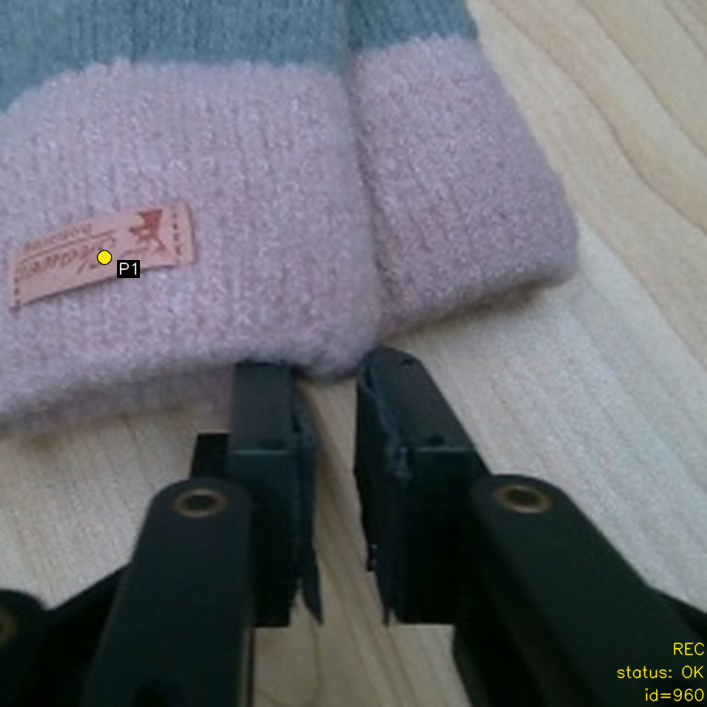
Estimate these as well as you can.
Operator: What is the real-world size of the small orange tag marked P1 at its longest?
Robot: approximately 2.7 cm
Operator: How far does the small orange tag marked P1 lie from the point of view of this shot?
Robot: approximately 9.1 cm
